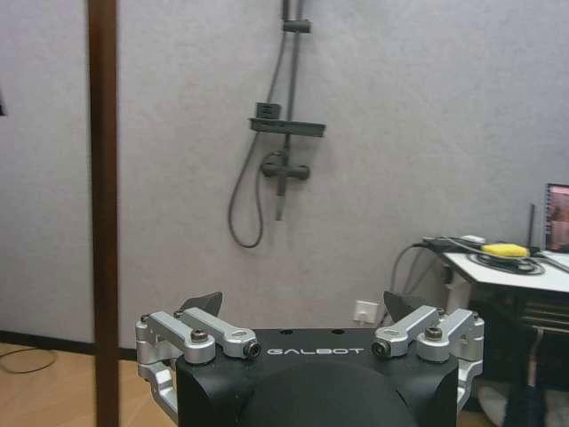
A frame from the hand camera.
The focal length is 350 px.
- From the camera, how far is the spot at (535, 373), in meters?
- 0.88 m
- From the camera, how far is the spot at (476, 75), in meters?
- 1.28 m
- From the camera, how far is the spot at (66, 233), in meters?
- 1.54 m
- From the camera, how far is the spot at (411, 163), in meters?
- 1.36 m
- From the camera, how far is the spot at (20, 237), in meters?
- 1.57 m
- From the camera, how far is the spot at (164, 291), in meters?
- 1.54 m
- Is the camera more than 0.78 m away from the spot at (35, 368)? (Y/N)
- Y
